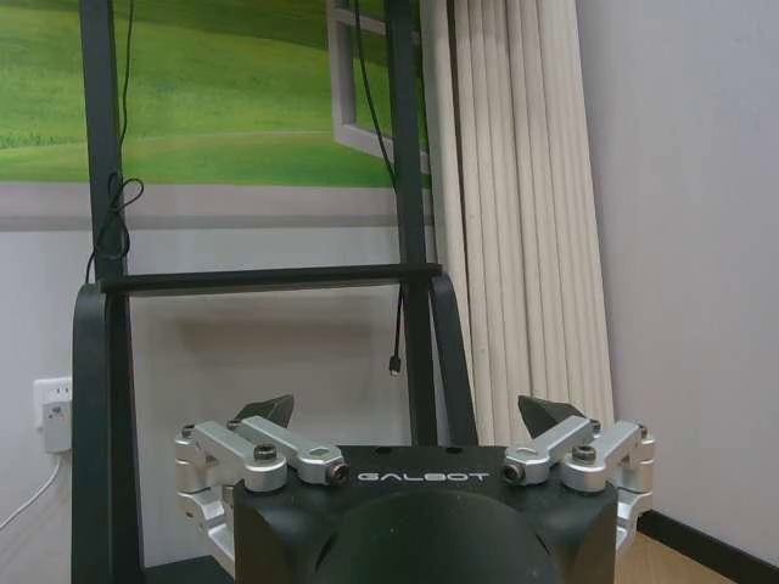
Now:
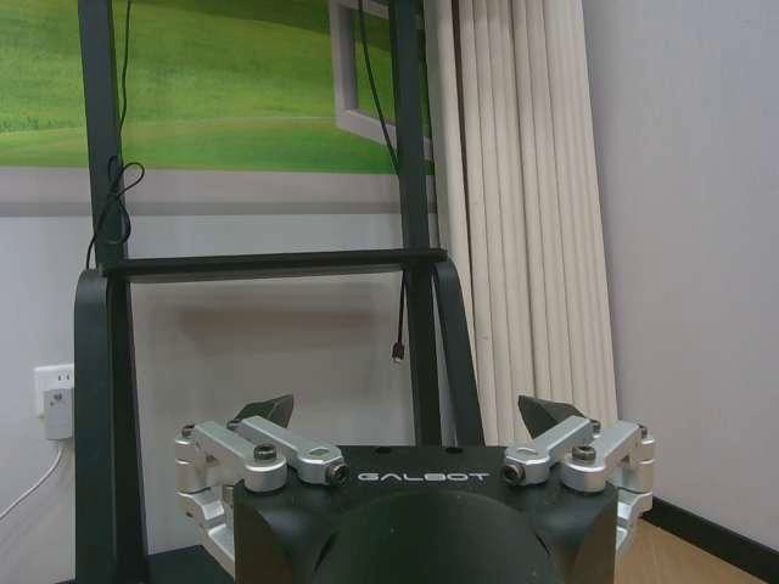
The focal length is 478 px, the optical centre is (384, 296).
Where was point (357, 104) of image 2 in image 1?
[354, 118]
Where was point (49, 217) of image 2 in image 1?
[50, 231]
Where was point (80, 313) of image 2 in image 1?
[79, 327]
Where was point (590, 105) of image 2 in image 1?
[586, 119]
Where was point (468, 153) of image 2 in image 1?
[464, 168]
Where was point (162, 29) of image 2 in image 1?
[163, 47]
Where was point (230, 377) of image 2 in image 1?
[228, 390]
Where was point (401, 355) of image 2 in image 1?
[397, 368]
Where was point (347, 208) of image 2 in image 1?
[345, 221]
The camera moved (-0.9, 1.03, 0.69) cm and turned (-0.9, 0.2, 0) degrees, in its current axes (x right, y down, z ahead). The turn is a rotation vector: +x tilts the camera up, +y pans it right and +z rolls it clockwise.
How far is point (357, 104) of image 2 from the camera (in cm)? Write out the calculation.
Match in image 1: (354, 118)
Lens distortion: small
Corrected for the turn = (354, 118) rotated by (0.9, -0.2, 0) degrees = (352, 109)
Parallax in x = 352 - 357 = -5 px, too small to triangulate
Estimated depth ≈ 100.5 cm
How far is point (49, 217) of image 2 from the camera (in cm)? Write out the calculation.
Match in image 1: (50, 231)
Lens distortion: small
Corrected for the turn = (50, 231) rotated by (0.9, -0.2, 0) degrees = (47, 223)
Parallax in y = 223 - 217 = 6 px, too small to triangulate
Estimated depth ≈ 81.2 cm
